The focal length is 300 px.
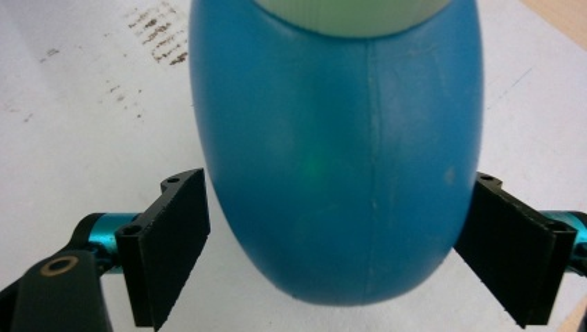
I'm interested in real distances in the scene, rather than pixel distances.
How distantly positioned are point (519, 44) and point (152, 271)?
31.4 cm

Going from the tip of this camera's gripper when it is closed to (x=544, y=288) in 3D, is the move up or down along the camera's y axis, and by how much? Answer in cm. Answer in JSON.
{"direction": "down", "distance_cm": 2.1}

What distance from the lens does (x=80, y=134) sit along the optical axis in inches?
8.62

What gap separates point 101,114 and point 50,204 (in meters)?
0.072

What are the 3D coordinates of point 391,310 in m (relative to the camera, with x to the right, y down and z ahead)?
(0.061, 0.090, 0.187)

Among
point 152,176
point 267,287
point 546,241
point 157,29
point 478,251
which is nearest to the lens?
point 546,241

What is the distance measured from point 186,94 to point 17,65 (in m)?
0.139

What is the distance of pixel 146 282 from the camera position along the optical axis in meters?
0.066

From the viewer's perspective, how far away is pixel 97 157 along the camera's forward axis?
214 mm

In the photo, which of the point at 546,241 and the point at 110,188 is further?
the point at 110,188

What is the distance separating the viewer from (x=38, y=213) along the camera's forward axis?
0.201 meters

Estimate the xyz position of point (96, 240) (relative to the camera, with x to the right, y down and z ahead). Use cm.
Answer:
(-4.6, 1.8, 7.1)

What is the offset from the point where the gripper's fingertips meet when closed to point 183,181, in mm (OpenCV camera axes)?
(-42, -2, -21)

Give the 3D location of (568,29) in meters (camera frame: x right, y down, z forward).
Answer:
(0.258, -0.127, 0.281)

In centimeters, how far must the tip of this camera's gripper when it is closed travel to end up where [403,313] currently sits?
12.8

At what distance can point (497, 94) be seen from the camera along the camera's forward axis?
0.236m

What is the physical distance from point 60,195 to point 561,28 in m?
0.445

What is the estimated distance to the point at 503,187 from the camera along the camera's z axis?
213 millimetres

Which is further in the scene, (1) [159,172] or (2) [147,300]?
(1) [159,172]

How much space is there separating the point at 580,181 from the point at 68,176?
365 mm

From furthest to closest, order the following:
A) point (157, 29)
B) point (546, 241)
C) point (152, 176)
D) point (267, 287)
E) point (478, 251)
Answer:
point (157, 29)
point (152, 176)
point (267, 287)
point (478, 251)
point (546, 241)

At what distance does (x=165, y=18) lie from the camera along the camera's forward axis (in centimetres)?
25.2

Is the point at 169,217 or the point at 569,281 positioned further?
the point at 569,281

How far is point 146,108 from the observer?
226 mm

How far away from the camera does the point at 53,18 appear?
25.2 centimetres

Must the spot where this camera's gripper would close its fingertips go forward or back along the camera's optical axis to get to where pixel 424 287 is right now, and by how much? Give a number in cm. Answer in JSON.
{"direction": "forward", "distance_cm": 7.9}

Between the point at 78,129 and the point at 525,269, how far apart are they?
26.6 cm
